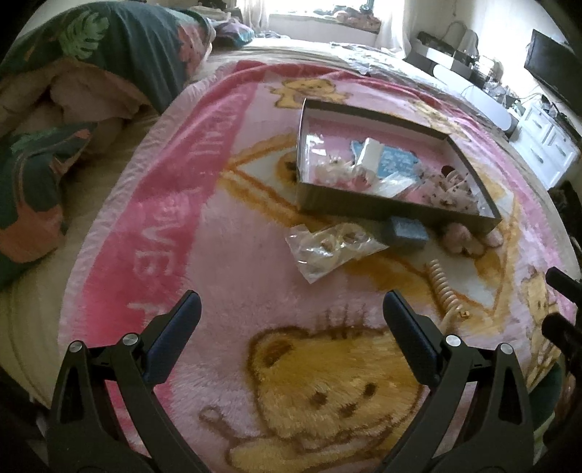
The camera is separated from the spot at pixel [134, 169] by twenty-six centimetres.
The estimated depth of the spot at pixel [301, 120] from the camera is twenty-eight centimetres.
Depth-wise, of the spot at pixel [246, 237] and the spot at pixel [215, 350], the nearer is the spot at pixel [215, 350].
